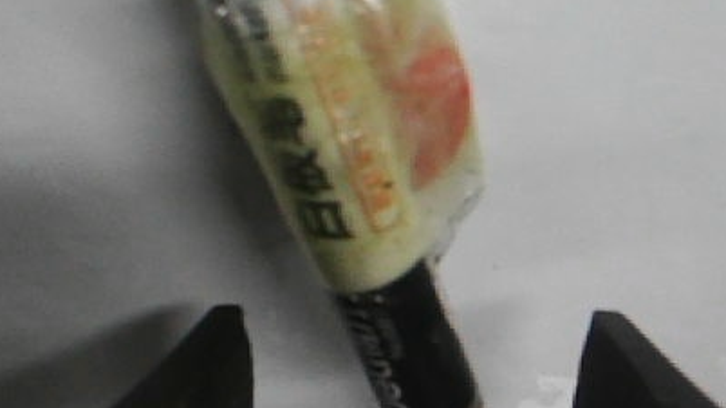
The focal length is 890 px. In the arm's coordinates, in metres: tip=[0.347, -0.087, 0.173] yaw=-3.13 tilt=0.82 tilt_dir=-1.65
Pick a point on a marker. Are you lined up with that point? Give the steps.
Marker: at (335, 64)
Going straight down, the gripper lands at: (418, 372)
Offset right in the picture: about -0.015 m
Offset up in the picture: about 0.027 m
Picture right, in the arm's axes = (cos(yaw), sin(yaw)) = (cos(-3.13), sin(-3.13)) = (-1.000, -0.012)
Picture up, in the arm's axes = (-sin(yaw), cos(yaw)) = (0.012, -1.000)
Move = offset right * picture right + offset up * picture up = -0.015 * (-1.000, -0.012) + 0.027 * (0.012, -1.000) = (0.015, -0.027) m
New position = tip + move = (0.347, -0.087) + (0.015, -0.027) = (0.362, -0.114) m
Length of the move = sqrt(0.015^2 + (-0.027)^2) = 0.031 m
Lined up (within 0.02 m)? 0.031 >= 0.02, so no
